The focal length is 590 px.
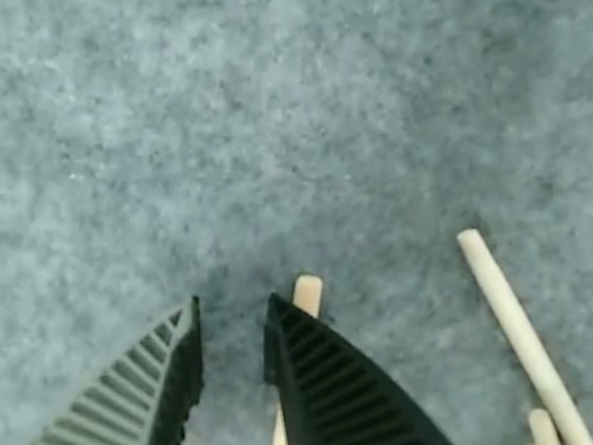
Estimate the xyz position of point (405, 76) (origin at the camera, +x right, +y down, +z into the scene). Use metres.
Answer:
(0.021, -0.029, 0.121)

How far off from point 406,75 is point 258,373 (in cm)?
6.8

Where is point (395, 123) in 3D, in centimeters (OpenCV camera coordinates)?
(2.0, -2.0, 12.2)

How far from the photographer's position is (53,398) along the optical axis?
119 millimetres

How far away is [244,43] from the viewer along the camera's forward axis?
114mm

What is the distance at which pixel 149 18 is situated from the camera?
109 mm

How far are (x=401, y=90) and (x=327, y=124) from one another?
1.6cm

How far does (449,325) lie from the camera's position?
133 mm

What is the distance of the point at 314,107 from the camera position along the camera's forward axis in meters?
0.118

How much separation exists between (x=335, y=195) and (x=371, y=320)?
0.028m

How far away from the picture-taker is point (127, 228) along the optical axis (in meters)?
0.116

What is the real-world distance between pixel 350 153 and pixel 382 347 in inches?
1.69

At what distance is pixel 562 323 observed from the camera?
13.9cm

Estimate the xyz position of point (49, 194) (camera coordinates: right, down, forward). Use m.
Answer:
(-0.048, -0.005, 0.112)

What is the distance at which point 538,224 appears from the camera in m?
0.133

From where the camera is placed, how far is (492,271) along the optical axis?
0.130 metres

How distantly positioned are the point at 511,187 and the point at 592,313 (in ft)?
0.122

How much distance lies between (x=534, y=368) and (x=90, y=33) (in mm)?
116
